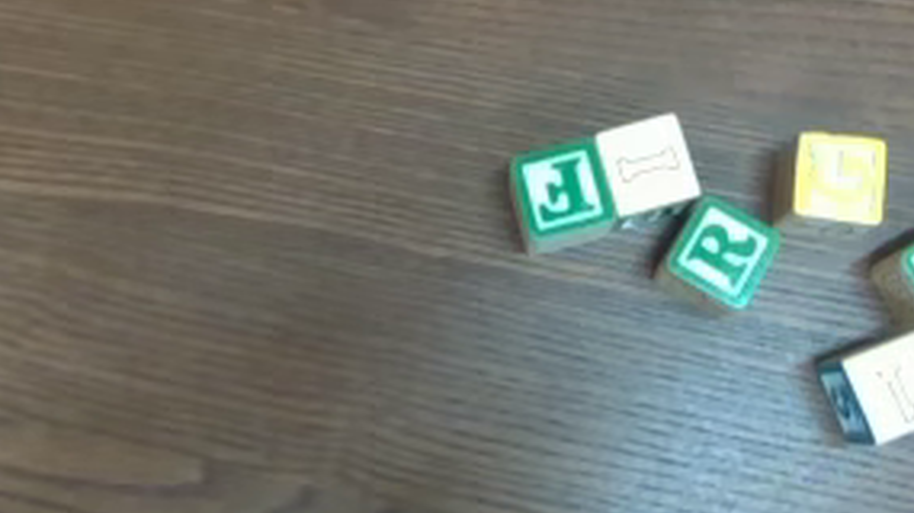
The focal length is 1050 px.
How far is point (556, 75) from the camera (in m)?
0.396
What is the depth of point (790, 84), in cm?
39.5
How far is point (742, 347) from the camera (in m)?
0.376
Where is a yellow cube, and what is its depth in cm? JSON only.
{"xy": [832, 165], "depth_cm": 35.6}
